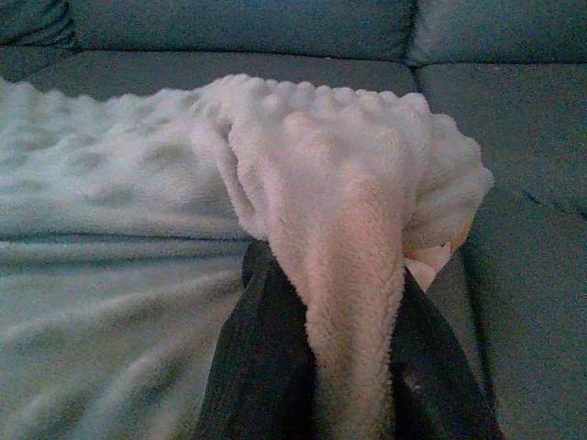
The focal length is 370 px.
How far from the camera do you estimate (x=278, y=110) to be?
0.12 m

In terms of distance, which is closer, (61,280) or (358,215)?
(358,215)

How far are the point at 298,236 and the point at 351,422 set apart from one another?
0.106 ft

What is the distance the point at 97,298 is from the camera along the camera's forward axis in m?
0.09

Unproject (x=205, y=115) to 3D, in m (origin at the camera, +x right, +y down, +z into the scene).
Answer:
(-0.032, -0.037, 0.134)

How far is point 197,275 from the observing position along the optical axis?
10.1 centimetres

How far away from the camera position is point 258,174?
88 millimetres

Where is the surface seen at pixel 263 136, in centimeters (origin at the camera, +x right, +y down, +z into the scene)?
(-0.8, -2.1, 9.7)

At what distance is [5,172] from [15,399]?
79mm

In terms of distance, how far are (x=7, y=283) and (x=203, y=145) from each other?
60 millimetres

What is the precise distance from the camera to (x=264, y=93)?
132 millimetres

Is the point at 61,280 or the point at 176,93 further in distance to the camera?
the point at 176,93

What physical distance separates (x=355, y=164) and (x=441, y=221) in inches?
1.97

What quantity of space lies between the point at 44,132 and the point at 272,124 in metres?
0.10

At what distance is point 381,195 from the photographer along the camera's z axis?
0.232 feet

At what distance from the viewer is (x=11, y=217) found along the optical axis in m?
0.10

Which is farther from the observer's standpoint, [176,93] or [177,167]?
[176,93]

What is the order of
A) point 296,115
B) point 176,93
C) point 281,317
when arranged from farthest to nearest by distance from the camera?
point 176,93 → point 296,115 → point 281,317

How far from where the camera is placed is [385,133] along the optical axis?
10.2 cm

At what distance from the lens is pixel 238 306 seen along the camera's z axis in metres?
0.07

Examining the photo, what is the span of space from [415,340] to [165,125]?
11.7 cm

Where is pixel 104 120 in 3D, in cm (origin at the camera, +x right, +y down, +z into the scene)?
(-8.1, -4.1, 15.7)

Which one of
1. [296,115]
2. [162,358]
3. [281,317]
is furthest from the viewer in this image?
[296,115]
